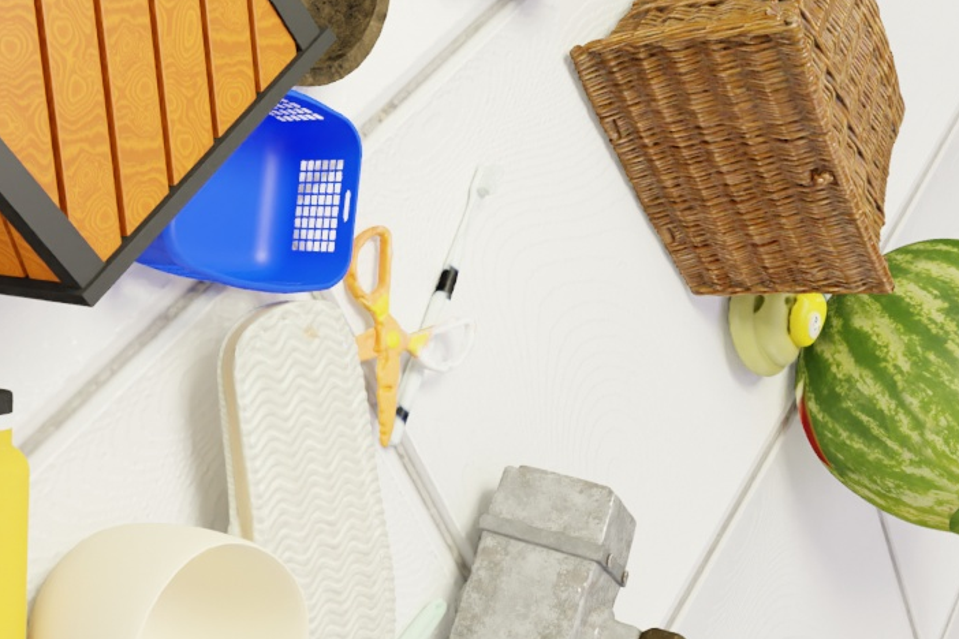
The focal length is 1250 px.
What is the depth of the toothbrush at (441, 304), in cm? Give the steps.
Edges: (493, 165), (390, 442)
True size across the line of sight ≈ 17.7 cm
Size in the image = √((493 − 390)² + (442 − 165)²) = 296 px
Distance from the camera = focal length × true size / size in the image = 1250 × 17.7 / 296 = 74.7 cm
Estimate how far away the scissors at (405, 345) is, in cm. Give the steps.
Edges: (377, 225), (386, 446)
True size across the line of sight ≈ 12.6 cm
Size in the image = √((386 − 377)² + (446 − 225)²) = 221 px
Distance from the camera = focal length × true size / size in the image = 1250 × 12.6 / 221 = 71.3 cm
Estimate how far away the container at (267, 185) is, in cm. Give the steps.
Edges: (137, 259), (350, 259)
True size across the line of sight ≈ 10.1 cm
Size in the image = 350 − 137 = 213 px
Distance from the camera = focal length × true size / size in the image = 1250 × 10.1 / 213 = 59.3 cm
